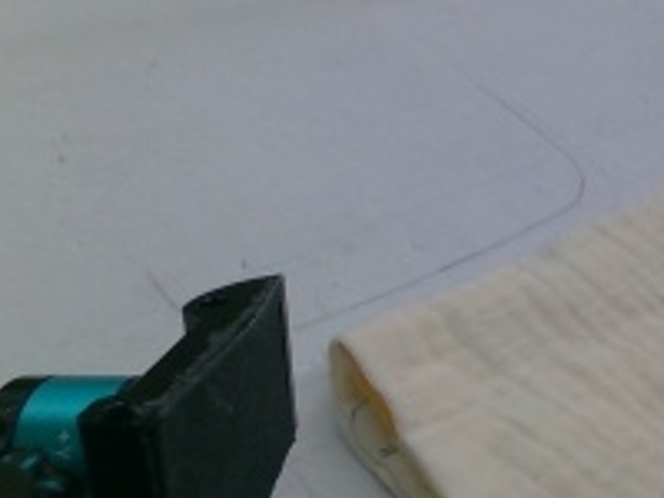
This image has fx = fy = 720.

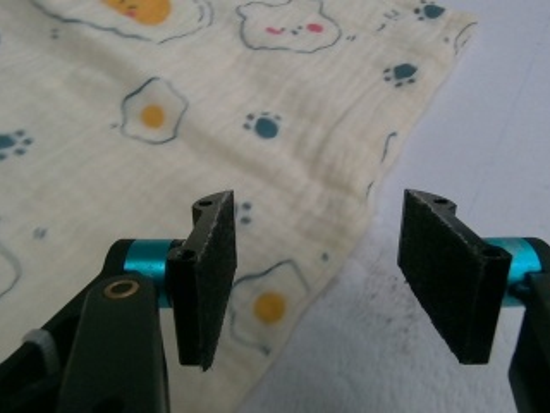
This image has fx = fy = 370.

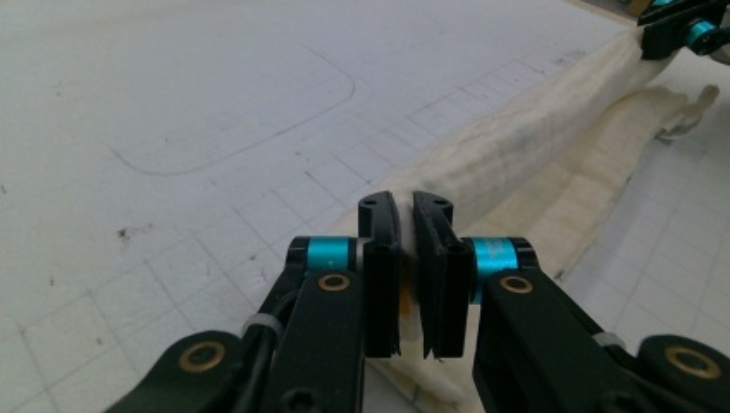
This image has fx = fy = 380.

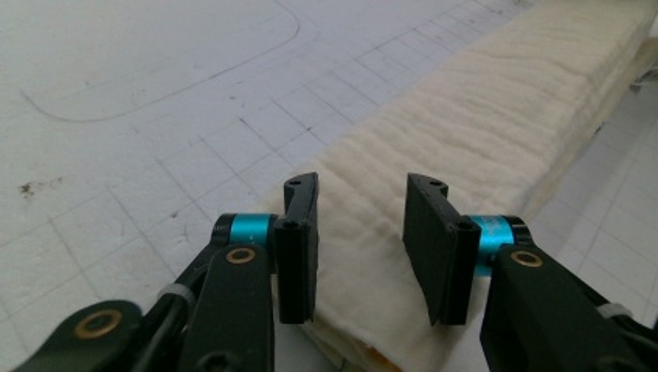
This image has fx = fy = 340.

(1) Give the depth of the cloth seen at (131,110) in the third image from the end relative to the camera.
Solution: 6 inches, roughly.
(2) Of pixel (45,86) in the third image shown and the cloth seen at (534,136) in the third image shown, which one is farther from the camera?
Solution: Farther: pixel (45,86) in the third image shown
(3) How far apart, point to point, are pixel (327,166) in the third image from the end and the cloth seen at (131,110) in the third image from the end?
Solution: Looks like 3 inches.
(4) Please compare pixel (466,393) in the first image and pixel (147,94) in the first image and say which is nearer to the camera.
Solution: That's pixel (466,393) in the first image.
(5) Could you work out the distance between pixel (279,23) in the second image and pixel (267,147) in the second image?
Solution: About 3 inches.
